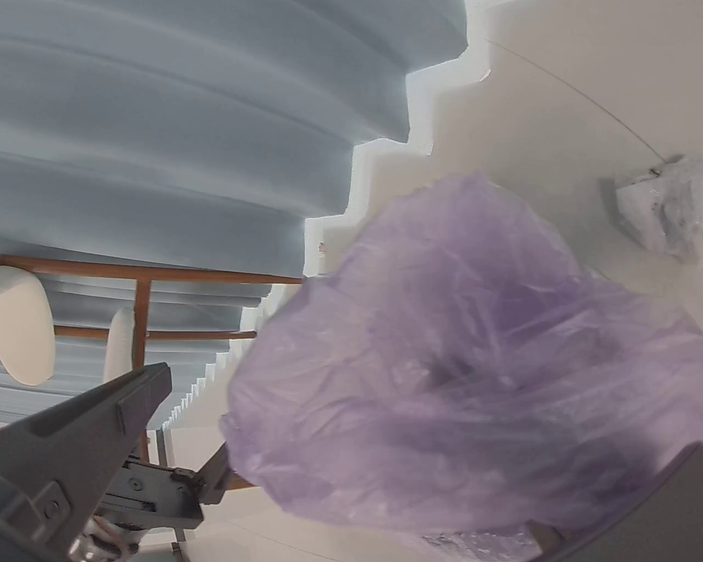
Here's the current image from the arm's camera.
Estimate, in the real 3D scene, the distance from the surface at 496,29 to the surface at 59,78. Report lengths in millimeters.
680
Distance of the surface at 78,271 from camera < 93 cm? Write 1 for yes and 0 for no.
1
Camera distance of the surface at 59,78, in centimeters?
20.0
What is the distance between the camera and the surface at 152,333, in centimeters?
69.0
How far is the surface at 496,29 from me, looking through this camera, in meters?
0.330
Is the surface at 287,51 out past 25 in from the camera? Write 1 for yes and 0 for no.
0
